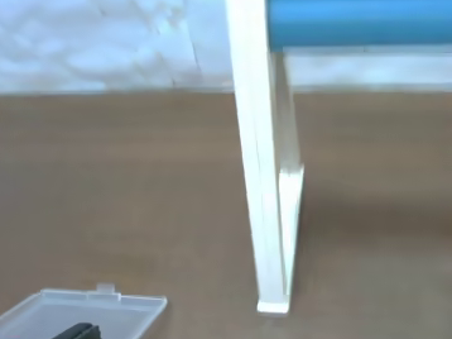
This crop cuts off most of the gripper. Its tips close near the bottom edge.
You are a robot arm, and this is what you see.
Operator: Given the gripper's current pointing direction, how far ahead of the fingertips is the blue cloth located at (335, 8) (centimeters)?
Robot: 15.8 centimeters
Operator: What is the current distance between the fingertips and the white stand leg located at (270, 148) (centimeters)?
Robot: 16.8 centimeters
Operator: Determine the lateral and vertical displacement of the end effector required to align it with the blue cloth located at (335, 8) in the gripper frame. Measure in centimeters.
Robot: 2.5 centimeters right / 6.1 centimeters up
